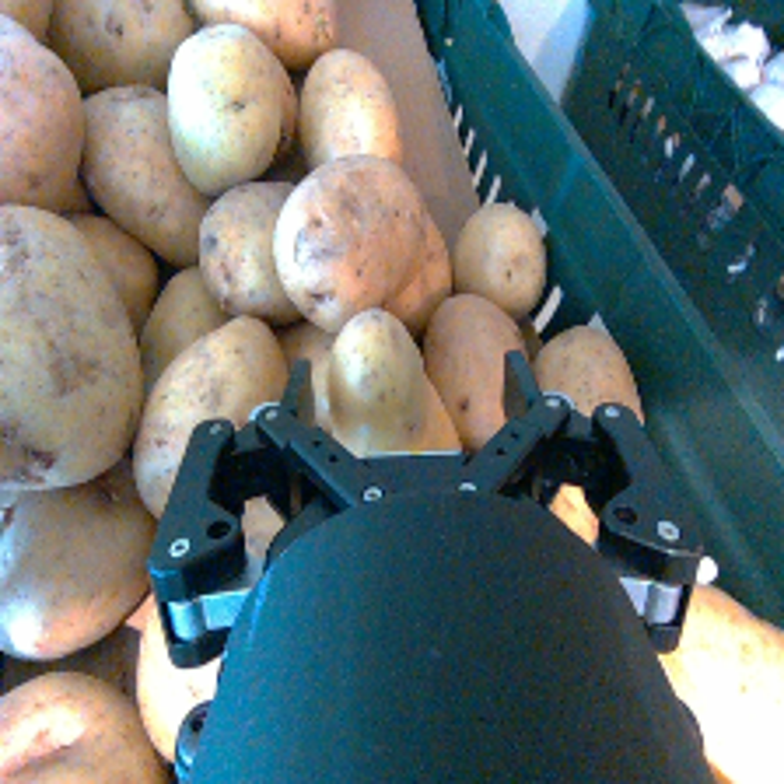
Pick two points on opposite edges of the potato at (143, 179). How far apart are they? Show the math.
Real span ≈ 5.1 cm
Edges: (95, 199), (176, 166)
Span in the image = √((176 - 95)² + (199 - 166)²) = 87 px
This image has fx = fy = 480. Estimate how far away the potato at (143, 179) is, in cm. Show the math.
Depth = focal length × real span / span in the image = 480 × 5.1 / 87 = 28.1 cm
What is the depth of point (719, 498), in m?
0.243
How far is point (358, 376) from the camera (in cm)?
18.8
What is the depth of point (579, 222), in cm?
30.2
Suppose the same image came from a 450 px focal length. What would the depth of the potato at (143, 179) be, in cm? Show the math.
Depth = focal length × real span / span in the image = 450 × 5.1 / 87 = 26.4 cm
